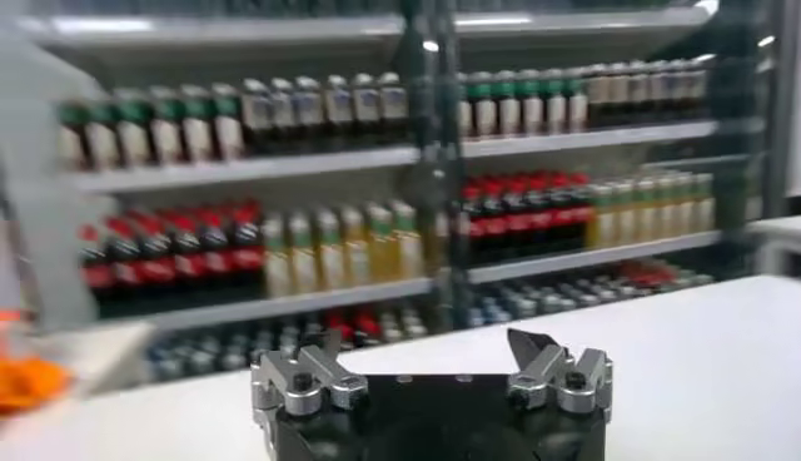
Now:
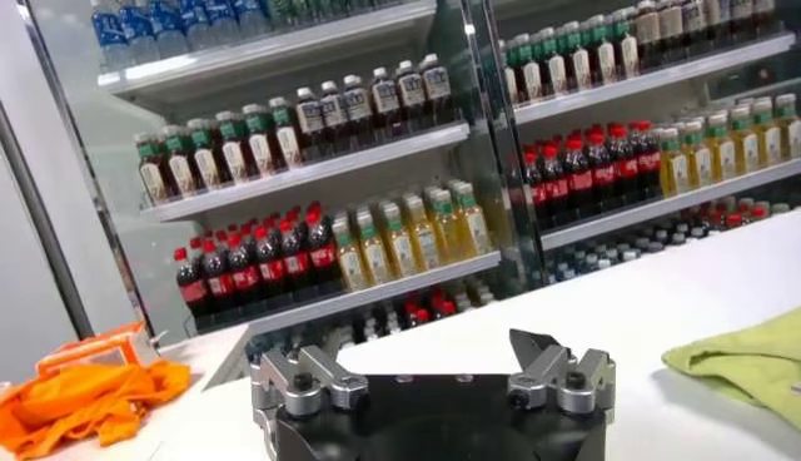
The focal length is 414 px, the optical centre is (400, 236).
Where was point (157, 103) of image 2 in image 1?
[90, 60]
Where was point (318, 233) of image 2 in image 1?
[248, 233]
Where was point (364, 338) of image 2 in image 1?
[281, 348]
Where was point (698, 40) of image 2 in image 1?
[638, 111]
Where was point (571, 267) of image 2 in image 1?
[496, 303]
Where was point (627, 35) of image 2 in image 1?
[579, 93]
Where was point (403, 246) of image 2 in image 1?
[335, 259]
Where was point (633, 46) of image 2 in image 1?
[583, 104]
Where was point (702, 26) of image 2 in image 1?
[643, 99]
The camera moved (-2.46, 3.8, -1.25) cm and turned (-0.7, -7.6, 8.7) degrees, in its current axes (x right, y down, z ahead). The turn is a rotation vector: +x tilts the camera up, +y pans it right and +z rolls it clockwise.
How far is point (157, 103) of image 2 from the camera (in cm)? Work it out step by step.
Match in image 1: (90, 60)
Lens distortion: small
Without the rotation = (90, 60) rotated by (0.7, 7.6, -8.7) degrees = (146, 111)
Parallax in x = 146 - 157 = -11 px
Pixels from centre = 146 - 400 = -254 px
Depth = (focal length × move right - pixels from centre × move ahead) / parallax = (414 × (-2.46) - (-254) × (-1.25)) / (-11) = (-1018.44 - 317.5) / (-11) = -1335.94 / (-11) = 121.4 cm
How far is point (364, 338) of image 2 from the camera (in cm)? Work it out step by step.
Match in image 1: (281, 348)
Lens distortion: small
Without the rotation = (281, 348) rotated by (0.7, 7.6, -8.7) degrees = (356, 352)
Parallax in y = 352 - 338 = 14 px
Pixels from centre = 352 - 236 = 116 px
Depth = (focal length × move down - pixels from centre × move ahead) / parallax = (414 × 3.8 - 116 × (-1.25)) / 14 = (1573.2 - (-145)) / 14 = 1718.2 / 14 = 122.7 cm
